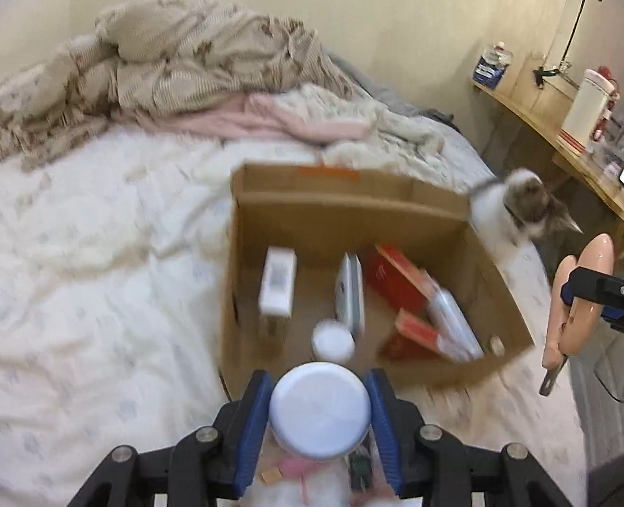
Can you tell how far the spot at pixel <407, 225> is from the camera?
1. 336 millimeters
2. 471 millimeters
1
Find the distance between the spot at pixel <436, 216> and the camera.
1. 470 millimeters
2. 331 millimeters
2
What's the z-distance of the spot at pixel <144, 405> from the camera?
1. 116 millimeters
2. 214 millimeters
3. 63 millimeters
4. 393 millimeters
2
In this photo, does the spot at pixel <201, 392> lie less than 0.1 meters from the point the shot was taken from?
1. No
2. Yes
1
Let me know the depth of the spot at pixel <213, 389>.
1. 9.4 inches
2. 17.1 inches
1
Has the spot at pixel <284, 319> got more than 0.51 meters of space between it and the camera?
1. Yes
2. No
2
